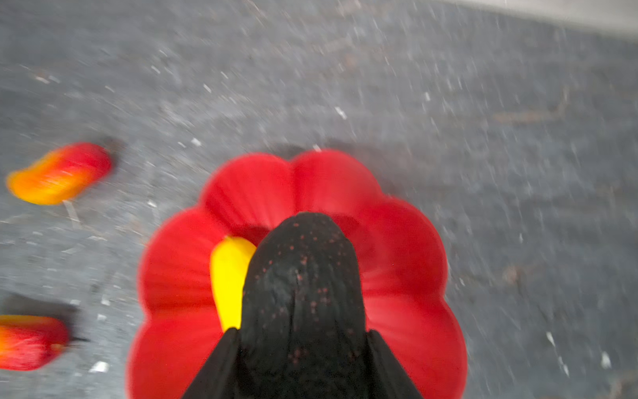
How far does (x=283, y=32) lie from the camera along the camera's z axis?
0.344 m

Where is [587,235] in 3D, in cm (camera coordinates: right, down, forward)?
(28.0, 3.5, 29.2)

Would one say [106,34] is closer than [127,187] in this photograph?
No

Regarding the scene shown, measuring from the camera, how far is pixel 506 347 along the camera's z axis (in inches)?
10.10

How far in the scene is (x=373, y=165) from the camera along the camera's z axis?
0.300m

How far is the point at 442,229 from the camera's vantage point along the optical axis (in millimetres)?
284

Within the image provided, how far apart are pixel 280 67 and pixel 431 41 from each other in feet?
0.676

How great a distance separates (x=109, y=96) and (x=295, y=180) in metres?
0.254

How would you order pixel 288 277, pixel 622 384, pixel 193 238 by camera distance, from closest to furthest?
pixel 288 277 → pixel 193 238 → pixel 622 384

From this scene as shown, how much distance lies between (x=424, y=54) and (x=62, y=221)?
0.455 metres

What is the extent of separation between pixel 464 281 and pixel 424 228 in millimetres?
86

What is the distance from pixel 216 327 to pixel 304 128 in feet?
0.686

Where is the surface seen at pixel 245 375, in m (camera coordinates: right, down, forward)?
(-0.022, 0.049, 0.080)

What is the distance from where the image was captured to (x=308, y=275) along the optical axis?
87mm

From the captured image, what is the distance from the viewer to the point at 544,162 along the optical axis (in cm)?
31.3

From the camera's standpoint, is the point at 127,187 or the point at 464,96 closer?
the point at 127,187

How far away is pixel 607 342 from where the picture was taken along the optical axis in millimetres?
264

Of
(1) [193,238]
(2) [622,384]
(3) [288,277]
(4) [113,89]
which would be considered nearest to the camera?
(3) [288,277]

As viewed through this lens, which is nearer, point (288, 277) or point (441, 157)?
point (288, 277)

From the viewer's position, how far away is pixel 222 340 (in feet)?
0.286

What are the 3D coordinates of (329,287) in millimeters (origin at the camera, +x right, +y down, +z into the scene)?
(3, 27, 88)

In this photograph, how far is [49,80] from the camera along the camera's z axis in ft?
0.999

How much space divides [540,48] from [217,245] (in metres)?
0.466
